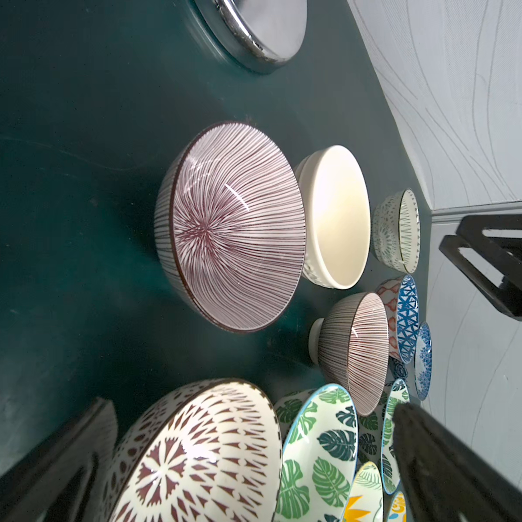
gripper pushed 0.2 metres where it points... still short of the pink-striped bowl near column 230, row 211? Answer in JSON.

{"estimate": false}

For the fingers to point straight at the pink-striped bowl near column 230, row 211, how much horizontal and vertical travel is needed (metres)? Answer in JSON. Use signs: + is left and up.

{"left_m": 0.017, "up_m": 0.020}

